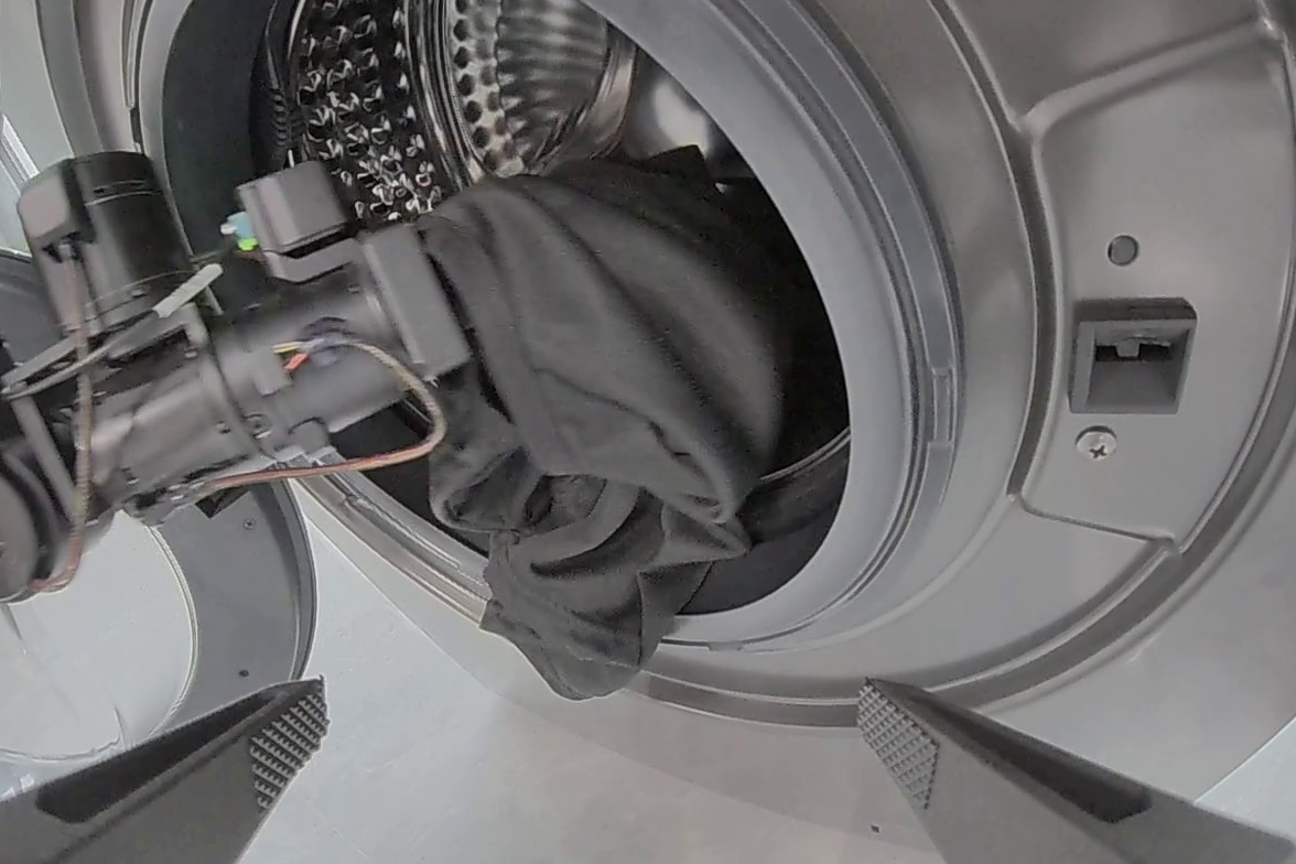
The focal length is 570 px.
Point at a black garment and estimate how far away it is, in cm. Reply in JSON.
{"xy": [616, 419], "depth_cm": 17.1}
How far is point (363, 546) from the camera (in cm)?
39.9
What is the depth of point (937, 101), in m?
0.07
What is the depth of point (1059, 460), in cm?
9.8
